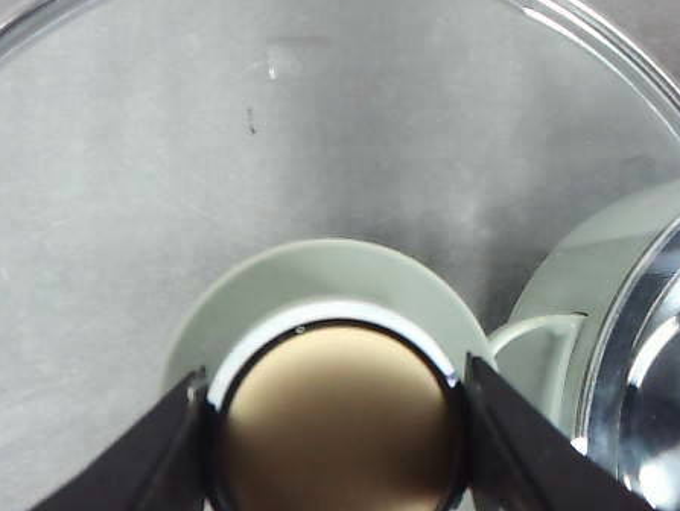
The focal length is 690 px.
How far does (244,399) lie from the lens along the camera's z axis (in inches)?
3.75

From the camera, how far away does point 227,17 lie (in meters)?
0.396

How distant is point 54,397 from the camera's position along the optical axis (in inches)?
14.71

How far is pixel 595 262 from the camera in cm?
29.6

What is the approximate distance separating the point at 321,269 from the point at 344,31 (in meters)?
0.295

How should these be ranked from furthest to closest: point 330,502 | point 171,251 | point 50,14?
point 171,251 > point 50,14 > point 330,502

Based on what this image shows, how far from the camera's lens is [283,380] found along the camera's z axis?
0.095 m

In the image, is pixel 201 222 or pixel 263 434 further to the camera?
pixel 201 222

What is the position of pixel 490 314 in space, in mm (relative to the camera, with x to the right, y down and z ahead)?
(82, 32, 376)

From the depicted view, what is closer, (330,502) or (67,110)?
(330,502)

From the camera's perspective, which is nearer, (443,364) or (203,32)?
(443,364)

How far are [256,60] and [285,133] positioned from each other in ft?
0.153

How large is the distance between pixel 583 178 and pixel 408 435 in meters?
0.322

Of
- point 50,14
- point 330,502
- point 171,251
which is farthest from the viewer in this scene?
point 171,251

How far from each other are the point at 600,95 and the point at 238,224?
0.711 feet

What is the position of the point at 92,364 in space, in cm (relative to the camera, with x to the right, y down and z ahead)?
(-13.2, 5.8, 37.5)

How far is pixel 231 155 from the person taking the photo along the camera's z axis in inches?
15.23

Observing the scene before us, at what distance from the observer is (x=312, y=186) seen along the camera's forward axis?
0.385 metres

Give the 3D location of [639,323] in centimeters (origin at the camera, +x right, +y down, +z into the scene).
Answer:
(10.3, 2.3, 24.0)

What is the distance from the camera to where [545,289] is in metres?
0.327

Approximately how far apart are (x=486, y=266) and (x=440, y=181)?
0.175 feet

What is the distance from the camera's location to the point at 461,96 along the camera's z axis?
38.9cm
